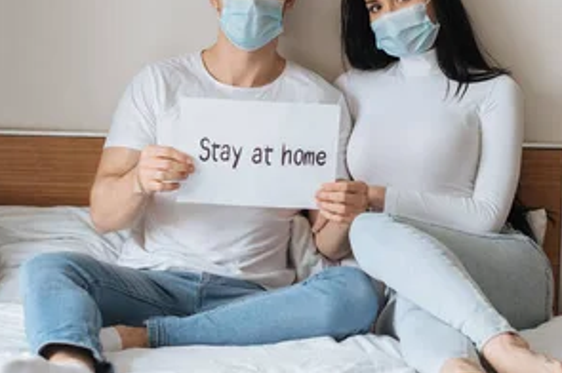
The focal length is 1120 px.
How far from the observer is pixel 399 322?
81.9 inches

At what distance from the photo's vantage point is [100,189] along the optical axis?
2.36 metres

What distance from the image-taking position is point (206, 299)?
226 centimetres

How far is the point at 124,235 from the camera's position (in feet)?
8.22

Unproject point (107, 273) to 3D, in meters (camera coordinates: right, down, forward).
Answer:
(-0.33, 0.16, 2.17)

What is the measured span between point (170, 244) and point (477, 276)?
2.13ft

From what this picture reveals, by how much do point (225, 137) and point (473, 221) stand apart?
546mm

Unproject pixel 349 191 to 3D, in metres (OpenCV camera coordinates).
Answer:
(0.14, 0.01, 2.23)

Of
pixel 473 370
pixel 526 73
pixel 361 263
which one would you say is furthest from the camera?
pixel 526 73

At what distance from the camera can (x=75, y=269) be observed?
2.12 metres

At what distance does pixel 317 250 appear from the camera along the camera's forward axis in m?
2.44

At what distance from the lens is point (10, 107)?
265 cm

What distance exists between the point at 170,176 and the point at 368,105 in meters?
0.53

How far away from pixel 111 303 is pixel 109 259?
33 centimetres

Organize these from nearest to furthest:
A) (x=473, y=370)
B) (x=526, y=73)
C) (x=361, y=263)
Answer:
(x=473, y=370) → (x=361, y=263) → (x=526, y=73)

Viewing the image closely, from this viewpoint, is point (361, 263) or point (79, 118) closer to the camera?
point (361, 263)

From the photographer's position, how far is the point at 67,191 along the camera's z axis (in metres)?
2.65

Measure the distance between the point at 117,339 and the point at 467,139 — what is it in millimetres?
882

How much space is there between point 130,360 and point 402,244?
53 cm

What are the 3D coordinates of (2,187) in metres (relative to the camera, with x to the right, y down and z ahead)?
(-0.65, 0.00, 2.65)

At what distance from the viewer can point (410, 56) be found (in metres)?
2.50

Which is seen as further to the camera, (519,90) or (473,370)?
(519,90)

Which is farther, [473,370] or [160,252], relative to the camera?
[160,252]
